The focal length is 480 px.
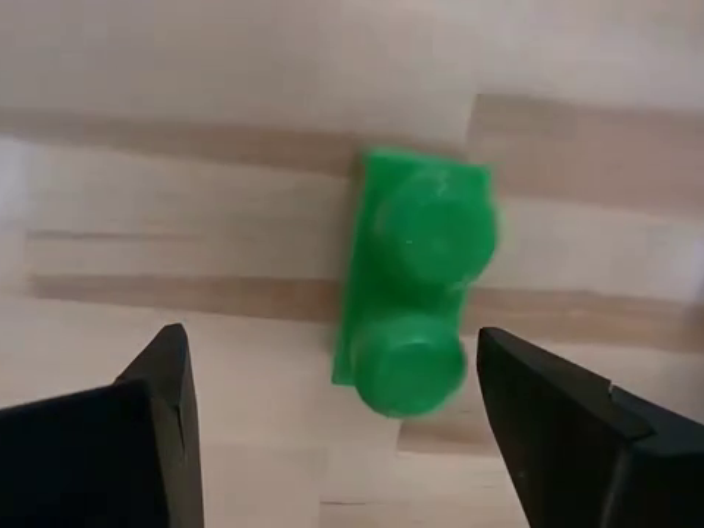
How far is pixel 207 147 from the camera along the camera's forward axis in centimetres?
12.7

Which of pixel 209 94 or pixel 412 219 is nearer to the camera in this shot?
pixel 412 219

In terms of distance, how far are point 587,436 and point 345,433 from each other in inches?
4.01

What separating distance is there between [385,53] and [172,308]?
3.65 inches

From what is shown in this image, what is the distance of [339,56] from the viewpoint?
124mm

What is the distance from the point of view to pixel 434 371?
109 millimetres

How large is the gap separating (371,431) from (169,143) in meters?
0.107

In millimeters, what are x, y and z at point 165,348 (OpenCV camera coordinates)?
(-37, 17, 93)

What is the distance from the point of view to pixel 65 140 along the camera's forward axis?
0.124 m

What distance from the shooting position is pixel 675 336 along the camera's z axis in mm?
156

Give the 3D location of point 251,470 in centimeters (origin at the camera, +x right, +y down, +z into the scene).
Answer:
(-3.3, 6.8, 15.6)

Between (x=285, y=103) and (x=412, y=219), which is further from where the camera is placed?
(x=285, y=103)

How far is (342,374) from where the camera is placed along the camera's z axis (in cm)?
13.0

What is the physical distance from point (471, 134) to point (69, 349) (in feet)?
0.434

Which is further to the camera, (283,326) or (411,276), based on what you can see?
(283,326)

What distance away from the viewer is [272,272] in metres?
0.138

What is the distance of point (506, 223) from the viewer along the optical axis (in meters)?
0.140

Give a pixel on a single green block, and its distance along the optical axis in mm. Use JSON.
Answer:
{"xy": [414, 286], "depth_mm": 108}
